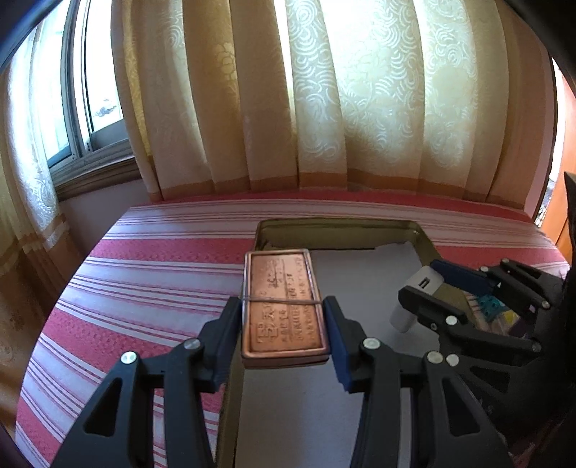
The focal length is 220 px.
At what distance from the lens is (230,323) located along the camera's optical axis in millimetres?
95

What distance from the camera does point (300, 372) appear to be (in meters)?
0.156

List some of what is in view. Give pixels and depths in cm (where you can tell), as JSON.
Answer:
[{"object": "flat copper-coloured tin", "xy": [282, 306], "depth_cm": 11.1}, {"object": "window", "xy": [97, 79]}, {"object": "charger", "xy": [429, 277], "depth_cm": 14.1}, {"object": "shallow gold tray", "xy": [338, 225], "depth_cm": 25.6}]

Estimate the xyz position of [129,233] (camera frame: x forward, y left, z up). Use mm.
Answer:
(340, 284, 25)

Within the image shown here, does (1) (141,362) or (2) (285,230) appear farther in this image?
(2) (285,230)

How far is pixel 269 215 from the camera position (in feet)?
1.163

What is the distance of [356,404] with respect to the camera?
0.131 meters

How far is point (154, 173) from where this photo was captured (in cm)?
39.3

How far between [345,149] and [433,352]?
36.9 centimetres

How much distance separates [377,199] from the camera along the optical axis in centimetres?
38.7

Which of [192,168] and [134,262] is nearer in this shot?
[134,262]

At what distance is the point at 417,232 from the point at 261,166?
28.1 cm

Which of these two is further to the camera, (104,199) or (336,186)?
(104,199)

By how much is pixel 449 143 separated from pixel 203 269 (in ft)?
1.666

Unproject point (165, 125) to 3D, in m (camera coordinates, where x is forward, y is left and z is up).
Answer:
(0.316, 0.211, 0.219)

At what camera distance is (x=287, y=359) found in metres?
0.090

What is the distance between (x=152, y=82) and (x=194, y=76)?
3.45 inches

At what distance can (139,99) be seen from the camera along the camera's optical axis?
11.26 inches
